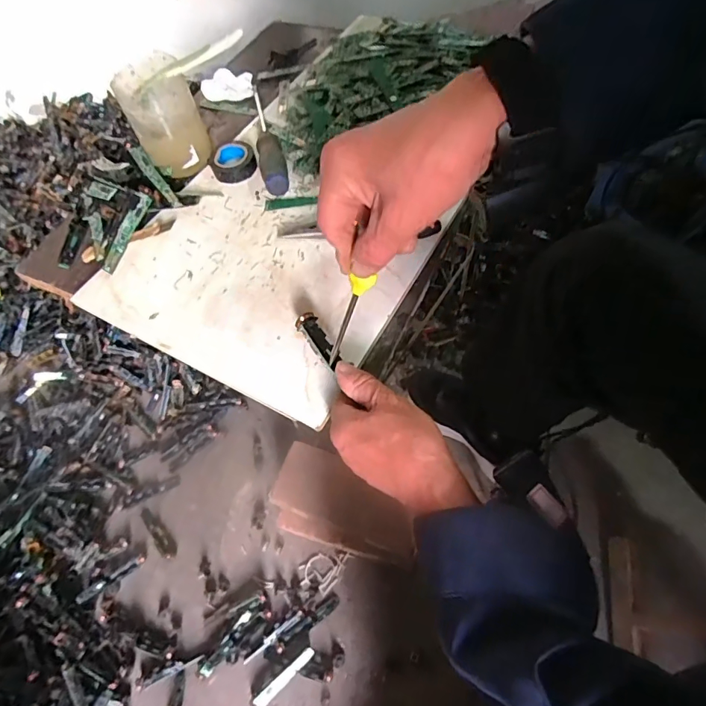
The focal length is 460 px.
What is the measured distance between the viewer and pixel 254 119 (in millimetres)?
579

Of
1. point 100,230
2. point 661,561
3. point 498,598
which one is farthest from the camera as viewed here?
point 661,561

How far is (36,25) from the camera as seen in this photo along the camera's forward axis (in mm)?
1058

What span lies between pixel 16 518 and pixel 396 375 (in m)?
0.684

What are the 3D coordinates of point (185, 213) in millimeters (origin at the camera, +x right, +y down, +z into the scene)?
(-183, -152, 506)

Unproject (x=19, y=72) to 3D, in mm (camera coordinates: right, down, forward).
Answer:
(-808, -681, 1125)

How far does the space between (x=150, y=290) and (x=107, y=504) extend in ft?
1.660

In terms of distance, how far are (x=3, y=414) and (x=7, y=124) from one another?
0.796m

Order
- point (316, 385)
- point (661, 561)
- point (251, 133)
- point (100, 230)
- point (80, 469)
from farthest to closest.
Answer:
point (80, 469), point (661, 561), point (251, 133), point (100, 230), point (316, 385)

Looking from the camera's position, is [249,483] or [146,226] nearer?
[146,226]

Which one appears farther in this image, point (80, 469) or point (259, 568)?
point (80, 469)

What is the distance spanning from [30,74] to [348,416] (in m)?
1.331

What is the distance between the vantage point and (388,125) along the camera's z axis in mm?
260

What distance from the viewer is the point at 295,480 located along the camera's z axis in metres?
0.684

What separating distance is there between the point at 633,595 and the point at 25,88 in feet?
5.372

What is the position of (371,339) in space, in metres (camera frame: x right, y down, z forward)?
(0.016, -0.012, 0.412)

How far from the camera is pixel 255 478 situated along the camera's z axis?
2.579 ft

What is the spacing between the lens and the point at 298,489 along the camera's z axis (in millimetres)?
679

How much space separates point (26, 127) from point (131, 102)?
3.322 feet

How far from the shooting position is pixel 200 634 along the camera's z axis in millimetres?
685

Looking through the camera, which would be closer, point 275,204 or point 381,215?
point 381,215

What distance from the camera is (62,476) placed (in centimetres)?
79.8

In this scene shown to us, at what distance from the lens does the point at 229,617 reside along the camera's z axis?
689 millimetres
